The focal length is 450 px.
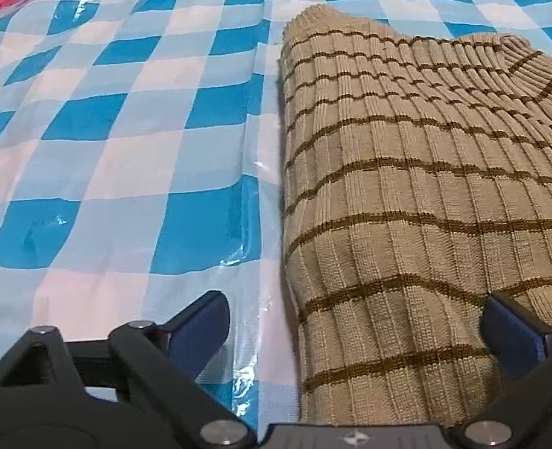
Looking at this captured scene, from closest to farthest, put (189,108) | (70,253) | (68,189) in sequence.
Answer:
1. (70,253)
2. (68,189)
3. (189,108)

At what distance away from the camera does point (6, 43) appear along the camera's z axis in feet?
1.376

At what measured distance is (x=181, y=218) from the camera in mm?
224

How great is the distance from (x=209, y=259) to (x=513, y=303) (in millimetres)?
131

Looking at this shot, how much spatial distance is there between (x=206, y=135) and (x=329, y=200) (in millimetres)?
129

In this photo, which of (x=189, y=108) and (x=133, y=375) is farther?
(x=189, y=108)

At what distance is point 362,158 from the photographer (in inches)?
6.79

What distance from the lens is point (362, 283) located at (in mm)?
144

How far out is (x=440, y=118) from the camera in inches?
7.57

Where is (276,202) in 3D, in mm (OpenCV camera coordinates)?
(0, -11, 216)

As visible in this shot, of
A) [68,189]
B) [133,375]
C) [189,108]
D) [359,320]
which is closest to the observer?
[133,375]

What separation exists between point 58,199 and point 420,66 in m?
0.230

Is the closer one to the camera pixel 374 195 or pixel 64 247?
pixel 374 195

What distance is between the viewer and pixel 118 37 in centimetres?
39.5

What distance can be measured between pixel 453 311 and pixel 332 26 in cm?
20.8

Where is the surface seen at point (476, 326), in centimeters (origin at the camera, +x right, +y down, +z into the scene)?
(6.4, 3.4, 13.2)

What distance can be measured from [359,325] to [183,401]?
0.081 metres

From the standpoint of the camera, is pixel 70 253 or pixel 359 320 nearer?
pixel 359 320

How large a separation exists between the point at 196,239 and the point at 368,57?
0.142m

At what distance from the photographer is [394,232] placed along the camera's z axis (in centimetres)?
14.8

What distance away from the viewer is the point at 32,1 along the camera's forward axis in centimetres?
45.9

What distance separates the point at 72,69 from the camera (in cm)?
35.7

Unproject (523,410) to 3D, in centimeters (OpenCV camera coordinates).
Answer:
(3.8, 3.1, 6.0)
